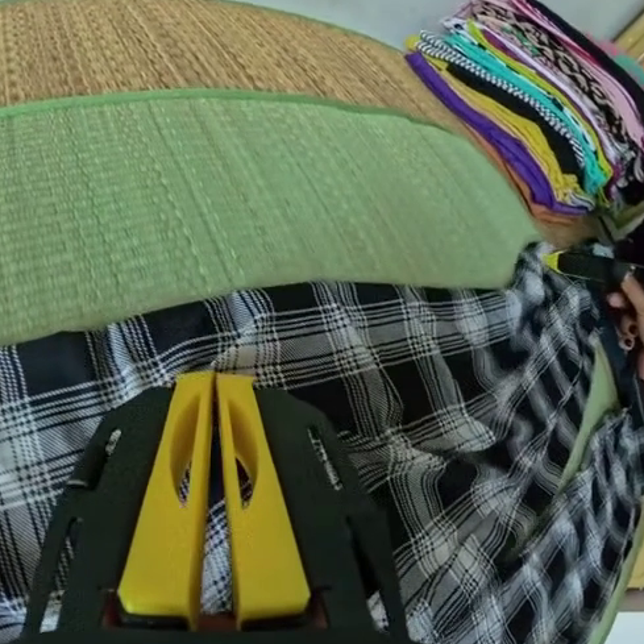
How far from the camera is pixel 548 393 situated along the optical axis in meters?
0.338

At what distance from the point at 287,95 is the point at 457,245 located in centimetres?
21.4

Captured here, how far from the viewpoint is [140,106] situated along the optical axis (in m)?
0.241

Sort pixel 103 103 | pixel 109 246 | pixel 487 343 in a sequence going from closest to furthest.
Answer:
pixel 109 246 → pixel 103 103 → pixel 487 343

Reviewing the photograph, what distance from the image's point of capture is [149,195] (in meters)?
0.207

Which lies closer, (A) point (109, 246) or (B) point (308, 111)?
(A) point (109, 246)

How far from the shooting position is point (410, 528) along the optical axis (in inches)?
7.66

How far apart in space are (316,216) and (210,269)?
99 millimetres

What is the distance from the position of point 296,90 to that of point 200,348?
1.025 feet

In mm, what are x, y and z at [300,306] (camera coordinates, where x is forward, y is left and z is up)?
(219, 12, 9)

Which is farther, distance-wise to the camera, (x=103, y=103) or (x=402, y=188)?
(x=402, y=188)

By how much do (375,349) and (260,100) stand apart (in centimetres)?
24.6

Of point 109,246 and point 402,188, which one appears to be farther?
point 402,188

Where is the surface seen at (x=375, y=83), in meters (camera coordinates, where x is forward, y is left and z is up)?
(0.468, -0.091, 0.324)

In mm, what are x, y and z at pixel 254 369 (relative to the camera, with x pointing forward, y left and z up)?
(186, 34, -24)

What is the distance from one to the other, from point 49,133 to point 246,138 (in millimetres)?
146

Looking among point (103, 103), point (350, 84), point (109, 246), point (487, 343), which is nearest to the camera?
point (109, 246)

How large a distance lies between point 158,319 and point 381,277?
16.3 centimetres

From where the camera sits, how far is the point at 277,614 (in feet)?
0.176

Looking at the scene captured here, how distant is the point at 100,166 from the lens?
0.657 feet

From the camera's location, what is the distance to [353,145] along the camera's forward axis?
34.6 centimetres

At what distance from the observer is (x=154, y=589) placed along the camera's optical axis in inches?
1.97

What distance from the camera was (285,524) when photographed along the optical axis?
70 millimetres
